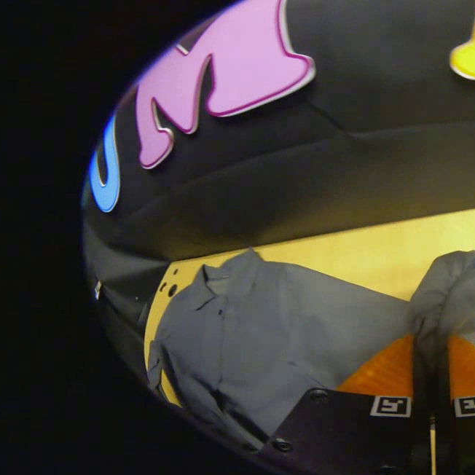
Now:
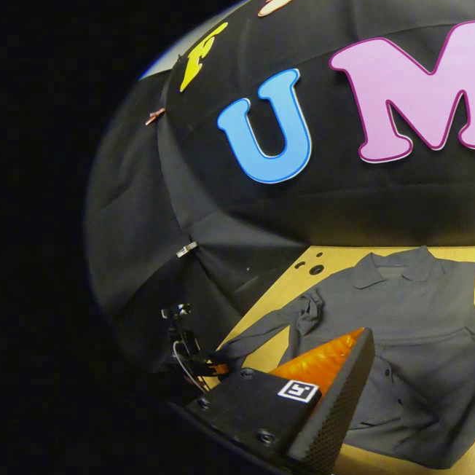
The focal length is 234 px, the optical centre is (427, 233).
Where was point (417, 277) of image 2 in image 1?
[242, 290]
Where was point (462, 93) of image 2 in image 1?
[209, 57]
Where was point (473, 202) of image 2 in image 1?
[262, 186]
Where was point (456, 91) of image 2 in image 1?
[204, 58]
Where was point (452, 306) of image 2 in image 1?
[259, 332]
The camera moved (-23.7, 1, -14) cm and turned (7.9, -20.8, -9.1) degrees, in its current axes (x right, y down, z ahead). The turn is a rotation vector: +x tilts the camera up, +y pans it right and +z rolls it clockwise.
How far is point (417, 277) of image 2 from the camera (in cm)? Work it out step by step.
In image 1: (242, 290)
Lens distortion: too large to triangulate
Depth by eye ≈ 58.6 cm
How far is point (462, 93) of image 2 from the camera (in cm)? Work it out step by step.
In image 1: (209, 57)
Lens distortion: too large to triangulate
Depth by eye ≈ 34.4 cm
